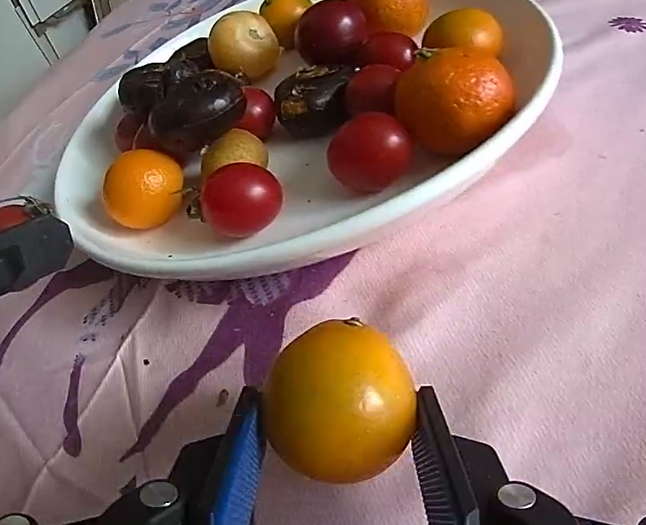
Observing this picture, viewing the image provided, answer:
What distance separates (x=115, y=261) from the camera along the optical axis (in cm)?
16.8

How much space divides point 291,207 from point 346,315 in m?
0.056

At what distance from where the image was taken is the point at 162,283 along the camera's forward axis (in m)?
0.204

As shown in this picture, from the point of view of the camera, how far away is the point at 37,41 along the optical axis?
1.220 m

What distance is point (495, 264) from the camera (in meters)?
0.165

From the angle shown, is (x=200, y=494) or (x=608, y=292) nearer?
(x=200, y=494)

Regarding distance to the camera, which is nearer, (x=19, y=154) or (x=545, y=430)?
(x=545, y=430)

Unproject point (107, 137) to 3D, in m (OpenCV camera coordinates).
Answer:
(-0.128, -0.075, 0.273)

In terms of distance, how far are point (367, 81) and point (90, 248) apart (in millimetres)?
130

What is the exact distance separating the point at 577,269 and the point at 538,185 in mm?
43

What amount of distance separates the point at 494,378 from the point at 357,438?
5.5 cm

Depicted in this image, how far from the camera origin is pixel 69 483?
153 millimetres

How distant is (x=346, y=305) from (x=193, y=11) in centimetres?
43.1

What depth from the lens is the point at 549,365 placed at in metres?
0.135

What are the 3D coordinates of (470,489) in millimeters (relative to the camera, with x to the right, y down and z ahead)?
(25, 38, 76)

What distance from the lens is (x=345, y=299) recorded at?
0.568 ft

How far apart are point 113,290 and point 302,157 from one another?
105 mm

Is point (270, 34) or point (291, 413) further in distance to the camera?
point (270, 34)

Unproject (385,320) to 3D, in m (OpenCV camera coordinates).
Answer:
(0.020, 0.019, 0.161)

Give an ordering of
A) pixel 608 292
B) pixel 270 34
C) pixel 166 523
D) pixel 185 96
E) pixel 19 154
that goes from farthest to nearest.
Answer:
pixel 19 154, pixel 270 34, pixel 185 96, pixel 608 292, pixel 166 523

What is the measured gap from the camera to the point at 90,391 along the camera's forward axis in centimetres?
17.9

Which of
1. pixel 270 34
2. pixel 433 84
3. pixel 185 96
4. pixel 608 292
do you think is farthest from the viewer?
pixel 270 34

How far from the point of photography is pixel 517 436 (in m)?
0.125
